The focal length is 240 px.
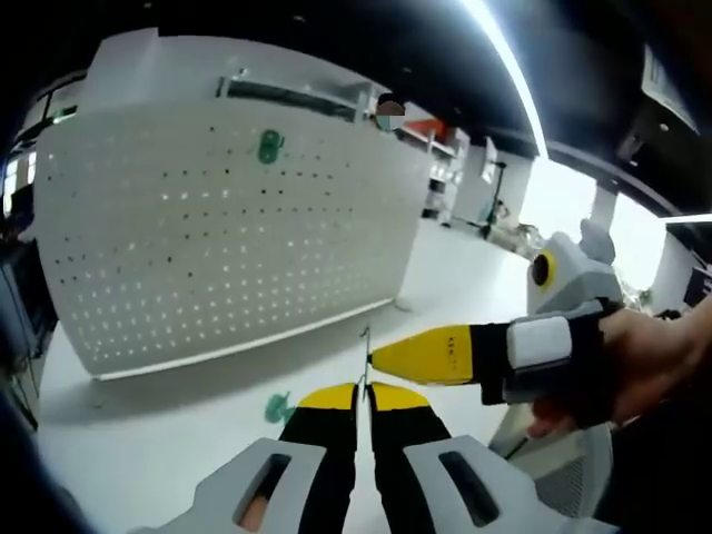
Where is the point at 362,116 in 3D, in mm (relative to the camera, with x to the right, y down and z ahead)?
(32, -1813, 2334)

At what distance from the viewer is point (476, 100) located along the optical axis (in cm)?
268.2

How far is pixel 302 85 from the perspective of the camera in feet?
5.780

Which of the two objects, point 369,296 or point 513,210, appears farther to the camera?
point 513,210

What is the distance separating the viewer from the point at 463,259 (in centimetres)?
109.4

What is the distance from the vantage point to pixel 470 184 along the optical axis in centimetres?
445.1

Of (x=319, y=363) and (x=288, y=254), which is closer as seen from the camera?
(x=288, y=254)

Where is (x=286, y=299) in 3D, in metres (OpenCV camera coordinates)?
(-0.121, 0.047, 0.379)

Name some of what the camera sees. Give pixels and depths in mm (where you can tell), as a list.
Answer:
- white table (145, 444)
- white perforated mounting plate (223, 245): 270 mm

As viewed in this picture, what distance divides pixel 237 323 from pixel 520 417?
511mm

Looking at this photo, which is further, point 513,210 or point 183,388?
point 513,210

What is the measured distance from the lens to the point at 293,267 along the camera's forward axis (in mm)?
362

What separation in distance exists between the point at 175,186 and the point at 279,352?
0.998 ft

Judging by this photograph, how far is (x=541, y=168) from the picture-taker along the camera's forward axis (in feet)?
11.809

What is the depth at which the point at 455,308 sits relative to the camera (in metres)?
0.628

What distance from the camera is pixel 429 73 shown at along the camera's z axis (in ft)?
7.505

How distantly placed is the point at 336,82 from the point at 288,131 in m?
3.113

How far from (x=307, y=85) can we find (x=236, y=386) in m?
2.585
